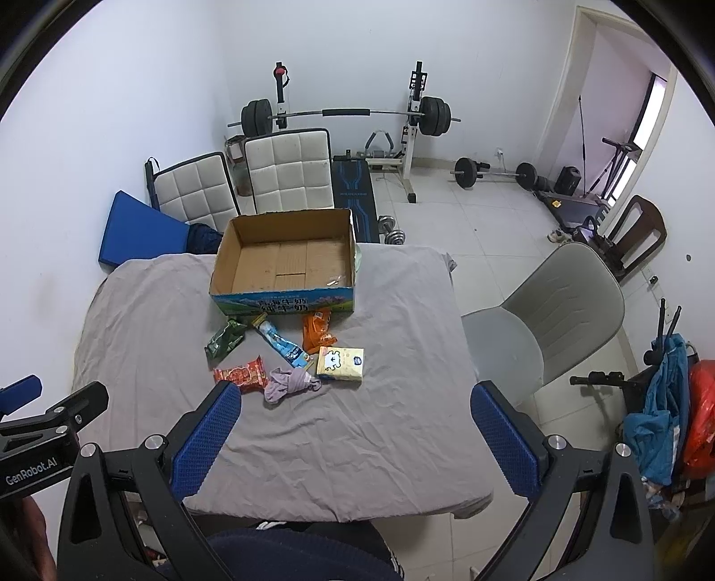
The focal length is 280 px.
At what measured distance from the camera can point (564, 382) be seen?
143.9 cm

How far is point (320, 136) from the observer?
118.8 cm

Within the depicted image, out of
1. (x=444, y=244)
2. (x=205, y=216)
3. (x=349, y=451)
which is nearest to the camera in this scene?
(x=349, y=451)

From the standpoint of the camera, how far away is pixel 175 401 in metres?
0.56

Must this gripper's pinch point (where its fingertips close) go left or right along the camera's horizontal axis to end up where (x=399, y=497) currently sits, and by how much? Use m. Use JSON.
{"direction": "right", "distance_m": 0.093}

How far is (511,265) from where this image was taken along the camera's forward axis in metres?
1.96

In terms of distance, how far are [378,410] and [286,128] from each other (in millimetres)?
2447

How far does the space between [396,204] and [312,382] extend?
6.616 feet

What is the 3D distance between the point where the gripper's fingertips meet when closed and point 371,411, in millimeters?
498

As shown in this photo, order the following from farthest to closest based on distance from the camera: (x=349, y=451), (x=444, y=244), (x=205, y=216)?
(x=444, y=244) > (x=205, y=216) > (x=349, y=451)

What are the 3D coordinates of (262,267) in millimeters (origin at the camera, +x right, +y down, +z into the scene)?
(-275, -109, 785)

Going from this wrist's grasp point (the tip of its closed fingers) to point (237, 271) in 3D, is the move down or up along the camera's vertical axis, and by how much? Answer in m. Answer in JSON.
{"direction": "up", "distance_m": 0.133}

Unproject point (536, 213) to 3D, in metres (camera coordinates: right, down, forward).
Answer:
(1.995, -0.980, 2.411)

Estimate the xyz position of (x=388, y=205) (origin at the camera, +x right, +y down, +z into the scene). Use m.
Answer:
(0.289, -0.847, 2.260)

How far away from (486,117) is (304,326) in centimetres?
285.2

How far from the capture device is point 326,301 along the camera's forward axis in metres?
0.67

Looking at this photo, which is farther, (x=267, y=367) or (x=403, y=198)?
(x=403, y=198)

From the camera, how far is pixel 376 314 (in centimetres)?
72.8

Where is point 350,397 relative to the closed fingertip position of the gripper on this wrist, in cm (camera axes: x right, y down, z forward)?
(-1.1, 17.6, 47.0)

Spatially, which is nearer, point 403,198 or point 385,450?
point 385,450

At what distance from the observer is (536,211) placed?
95.99 inches

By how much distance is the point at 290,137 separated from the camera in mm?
1175

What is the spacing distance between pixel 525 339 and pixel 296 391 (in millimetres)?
1007

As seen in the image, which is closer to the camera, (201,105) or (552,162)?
(201,105)

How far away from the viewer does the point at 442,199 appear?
2361mm

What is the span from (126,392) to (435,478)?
0.82m

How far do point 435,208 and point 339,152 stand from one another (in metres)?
1.09
